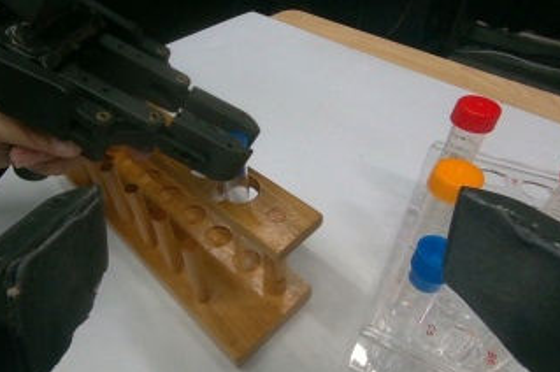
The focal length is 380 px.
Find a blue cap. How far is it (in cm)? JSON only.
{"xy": [427, 262], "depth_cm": 14.1}
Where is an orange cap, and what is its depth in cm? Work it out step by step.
Position in the image: (455, 174)
Endpoints: (430, 191), (474, 165)
Size in the image = √((474 − 430)² + (191 − 165)²) = 51 px
True size ≈ 2.2 cm
Depth = focal length × true size / size in the image = 380 × 2.2 / 51 = 16.4 cm
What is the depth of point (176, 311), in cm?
25.6
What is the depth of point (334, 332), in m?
0.240
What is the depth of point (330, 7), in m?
1.555
